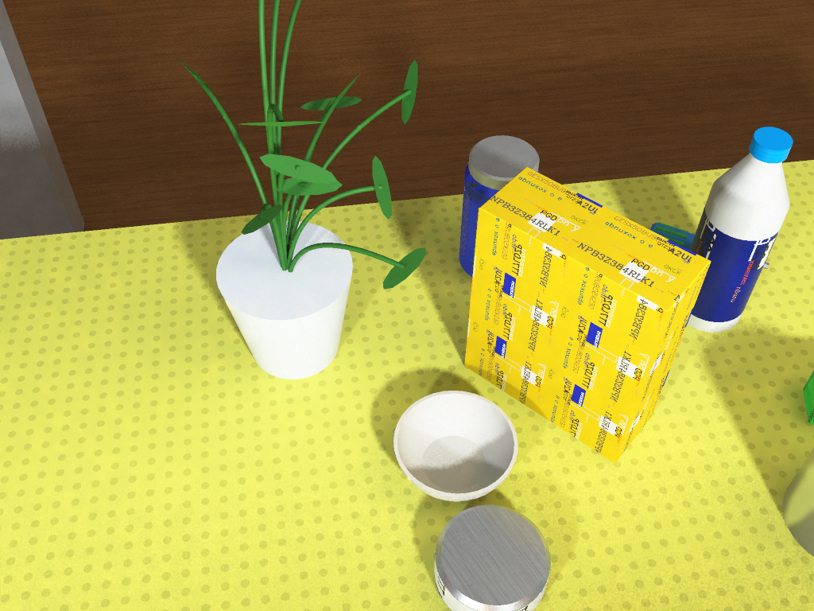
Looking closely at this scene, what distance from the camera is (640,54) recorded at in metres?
2.637

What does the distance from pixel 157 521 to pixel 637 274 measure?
416 millimetres

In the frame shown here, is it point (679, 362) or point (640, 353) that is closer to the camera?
point (640, 353)

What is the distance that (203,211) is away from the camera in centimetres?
218.2

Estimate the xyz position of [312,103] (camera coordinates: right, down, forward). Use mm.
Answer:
(-85, -181, 794)

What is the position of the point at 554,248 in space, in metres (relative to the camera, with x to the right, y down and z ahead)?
(0.105, -0.041, 0.634)

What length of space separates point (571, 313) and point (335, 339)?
0.222 m

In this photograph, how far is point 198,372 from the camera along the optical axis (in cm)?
80.2

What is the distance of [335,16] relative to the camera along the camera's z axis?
2764 millimetres

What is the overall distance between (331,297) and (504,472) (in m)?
0.197

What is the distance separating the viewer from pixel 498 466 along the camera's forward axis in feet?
2.380

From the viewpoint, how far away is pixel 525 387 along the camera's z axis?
76.4 centimetres

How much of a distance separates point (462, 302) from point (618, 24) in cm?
215.8

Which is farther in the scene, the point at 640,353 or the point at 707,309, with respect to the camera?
the point at 707,309

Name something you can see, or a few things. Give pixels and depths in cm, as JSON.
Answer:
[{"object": "can", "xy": [491, 561], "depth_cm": 64.8}, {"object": "box", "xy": [577, 309], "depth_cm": 65.6}]

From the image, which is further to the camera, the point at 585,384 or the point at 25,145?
the point at 25,145

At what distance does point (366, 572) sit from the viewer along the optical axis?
679 mm

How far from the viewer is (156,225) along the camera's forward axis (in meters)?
0.927
